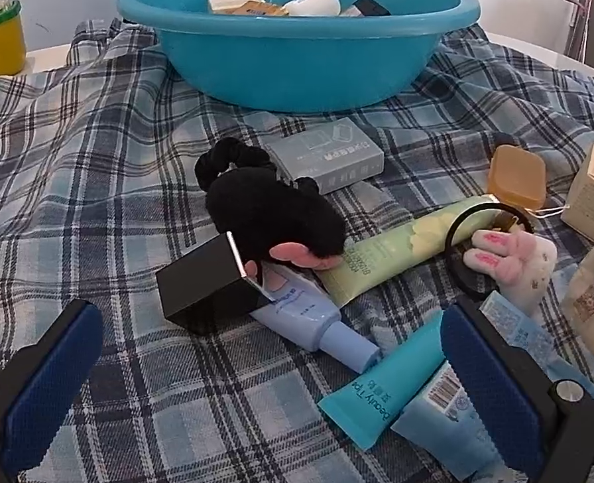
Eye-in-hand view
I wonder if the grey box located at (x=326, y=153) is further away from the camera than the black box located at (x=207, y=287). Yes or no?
Yes
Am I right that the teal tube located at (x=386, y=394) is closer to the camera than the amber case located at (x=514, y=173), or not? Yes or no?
Yes
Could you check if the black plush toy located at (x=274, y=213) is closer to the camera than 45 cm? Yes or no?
Yes
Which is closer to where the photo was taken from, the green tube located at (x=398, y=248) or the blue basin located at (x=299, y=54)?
The green tube
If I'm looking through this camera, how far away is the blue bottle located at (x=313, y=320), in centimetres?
Approx. 17.4 cm
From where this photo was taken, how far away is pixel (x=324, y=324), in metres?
Approx. 0.173 m
